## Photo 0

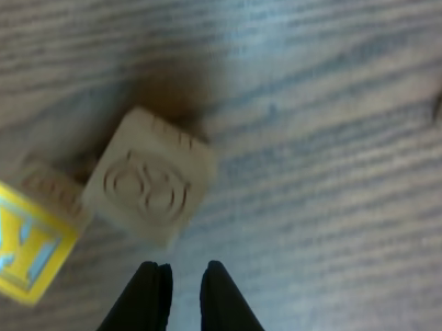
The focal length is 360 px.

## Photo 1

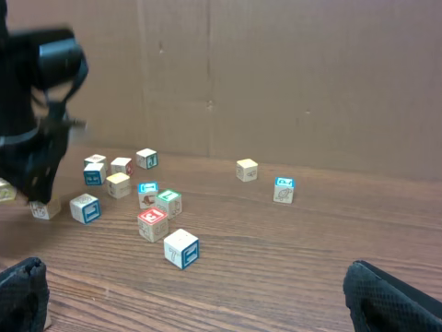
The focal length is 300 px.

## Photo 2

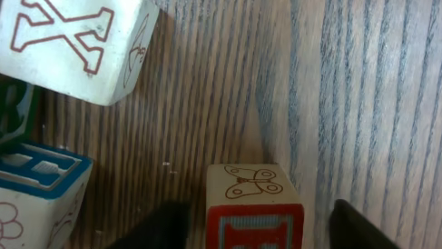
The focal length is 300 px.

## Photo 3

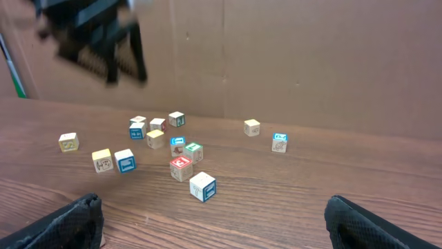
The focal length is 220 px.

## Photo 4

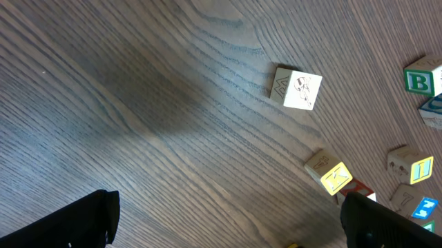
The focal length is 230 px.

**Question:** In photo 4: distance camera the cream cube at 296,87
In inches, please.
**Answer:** 7.5 in

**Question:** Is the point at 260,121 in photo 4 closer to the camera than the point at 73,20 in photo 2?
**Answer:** no

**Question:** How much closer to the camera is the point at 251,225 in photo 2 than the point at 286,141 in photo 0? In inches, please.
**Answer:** 1.7 in

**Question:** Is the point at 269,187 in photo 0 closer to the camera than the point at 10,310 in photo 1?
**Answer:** no

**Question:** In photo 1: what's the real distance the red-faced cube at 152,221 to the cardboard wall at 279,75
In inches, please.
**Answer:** 14.1 in

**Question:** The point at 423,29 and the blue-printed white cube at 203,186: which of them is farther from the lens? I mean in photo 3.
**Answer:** the point at 423,29

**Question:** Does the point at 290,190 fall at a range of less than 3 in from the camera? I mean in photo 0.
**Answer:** no

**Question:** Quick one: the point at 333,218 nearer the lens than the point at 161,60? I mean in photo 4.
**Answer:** no

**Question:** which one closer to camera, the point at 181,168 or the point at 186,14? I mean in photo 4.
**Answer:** the point at 186,14

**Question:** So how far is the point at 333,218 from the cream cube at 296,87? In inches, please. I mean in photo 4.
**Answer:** 8.2 in

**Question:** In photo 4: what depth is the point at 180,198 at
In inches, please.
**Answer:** 9.1 in

